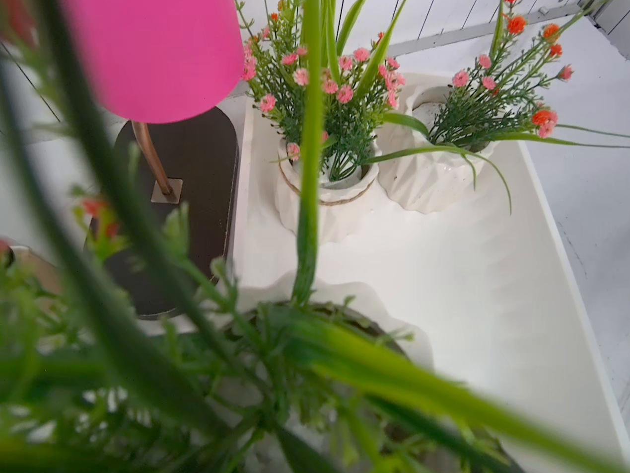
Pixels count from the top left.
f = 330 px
[INFO] viewer distance to the box floor at 446,297 (centimetres): 31.4
[INFO] estimated depth of the surface at 113,76 (centimetres): 13.9
[INFO] less depth (the surface at 353,129 vs the surface at 551,268): surface at 353,129
[INFO] the box floor at 446,297 distance from the surface at 551,268 (centimetres): 8.2
[INFO] range to the surface at 122,72 (centimetres): 13.7
[INFO] camera-to-surface at 494,180 distance (centimetres): 32.6
